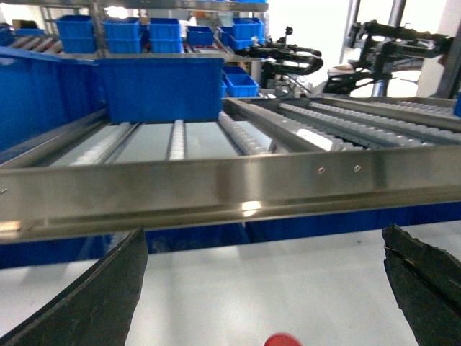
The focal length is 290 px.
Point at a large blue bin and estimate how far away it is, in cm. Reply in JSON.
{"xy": [55, 90], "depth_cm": 67.0}
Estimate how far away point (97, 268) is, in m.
0.08
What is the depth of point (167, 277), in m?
0.42
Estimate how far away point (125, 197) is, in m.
0.36
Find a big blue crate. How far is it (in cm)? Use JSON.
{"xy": [186, 89], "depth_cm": 79.9}
